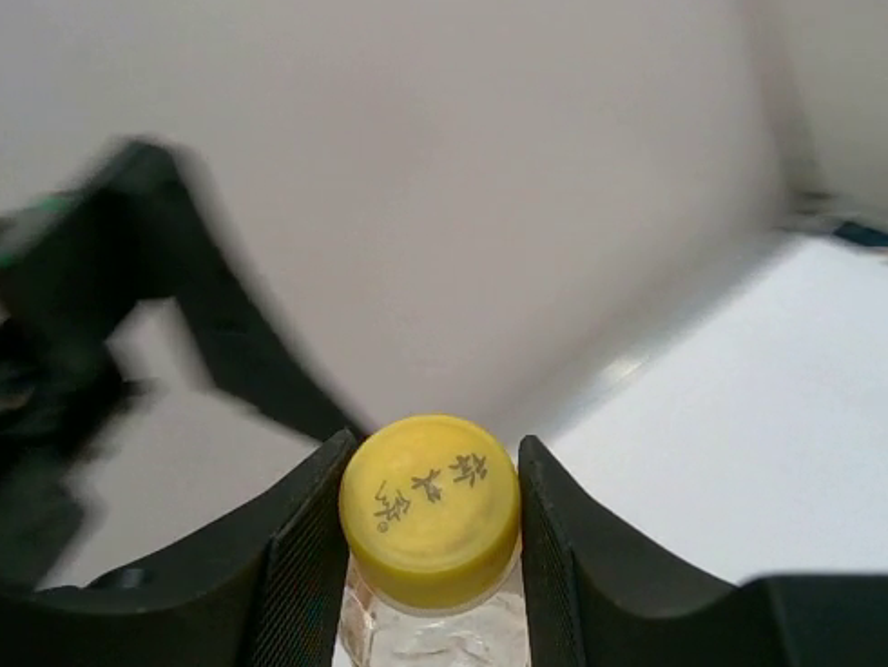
Question: Before I do anything, I need to know how wide the yellow cap is. Answer in cm.
Answer: 3.0 centimeters.

Question: Report the depth value at the yellow cap. Answer in cm.
Answer: 12.0 centimeters.

